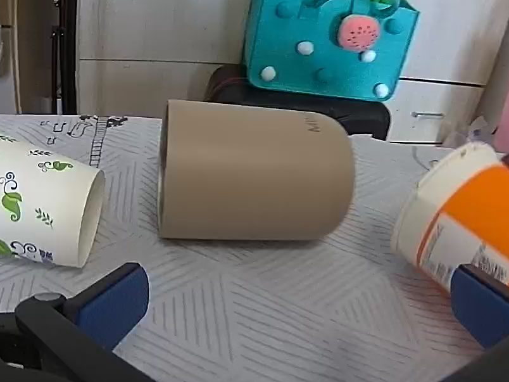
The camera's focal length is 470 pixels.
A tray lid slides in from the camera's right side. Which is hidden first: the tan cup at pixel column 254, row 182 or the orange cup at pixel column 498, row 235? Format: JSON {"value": "the orange cup"}
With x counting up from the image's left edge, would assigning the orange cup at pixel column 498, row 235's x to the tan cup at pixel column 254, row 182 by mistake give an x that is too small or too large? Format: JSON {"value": "too large"}
